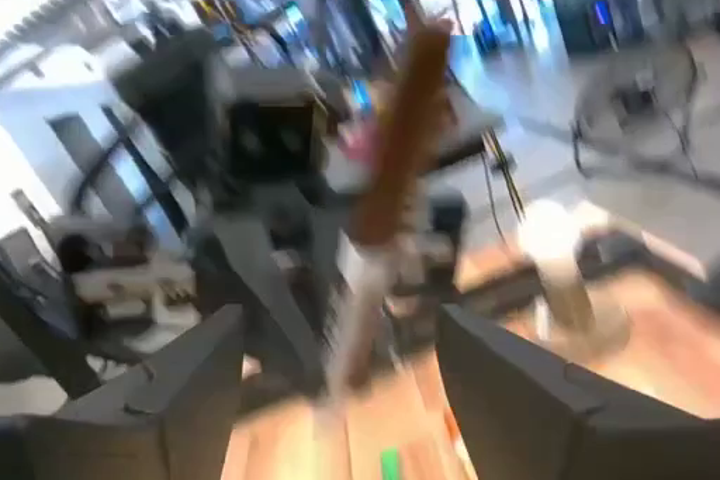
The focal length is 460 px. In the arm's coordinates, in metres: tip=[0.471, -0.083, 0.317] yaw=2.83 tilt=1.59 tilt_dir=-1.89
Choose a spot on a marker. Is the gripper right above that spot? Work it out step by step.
Marker: pixel (395, 159)
Going straight down, the gripper lands: below the image
Offset right in the image ~ 0.023 m
Offset up in the image ~ -0.014 m (measured in the arm's xy plane; from this camera angle, the point appears above the landing spot)
Image right, in the arm's axes = (cos(yaw), sin(yaw)) = (cos(2.83), sin(2.83)) = (-0.952, 0.307)
Image up, in the arm's axes = (-sin(yaw), cos(yaw)) = (-0.307, -0.952)
Move = offset right * image right + offset up * image up = 0.023 * (-0.952, 0.307) + (-0.014) * (-0.307, -0.952) = (-0.018, 0.020) m
New position = tip + move = (0.471, -0.083) + (-0.018, 0.020) = (0.453, -0.063) m
Distance to move = sqrt((-0.018)**2 + 0.020**2) = 0.027 m
Lined up (within 0.02 m)? 0.027 >= 0.02, so no
